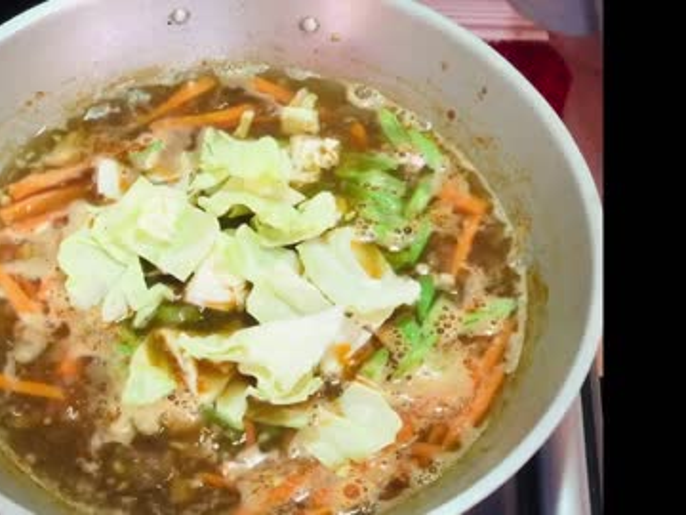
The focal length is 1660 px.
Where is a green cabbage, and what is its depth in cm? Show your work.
Position in the image: (275, 353)
Edge pixels: (178, 346), (334, 342)
Size in pixels = sqrt((334 - 178)**2 + (346 - 342)**2) = 156 px
Real size ~ 5.8 cm
Distance = focal length * real size / size in pixels = 1660 * 5.8 / 156 = 61.7 cm
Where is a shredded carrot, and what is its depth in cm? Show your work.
Position in the image: (204, 119)
Edge pixels: (151, 126), (252, 107)
Size in pixels = sqrt((252 - 151)**2 + (126 - 107)**2) = 103 px
Real size ~ 4.4 cm
Distance = focal length * real size / size in pixels = 1660 * 4.4 / 103 = 70.9 cm
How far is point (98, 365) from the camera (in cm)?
64.1
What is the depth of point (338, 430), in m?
0.612
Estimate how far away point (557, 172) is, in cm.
64.4
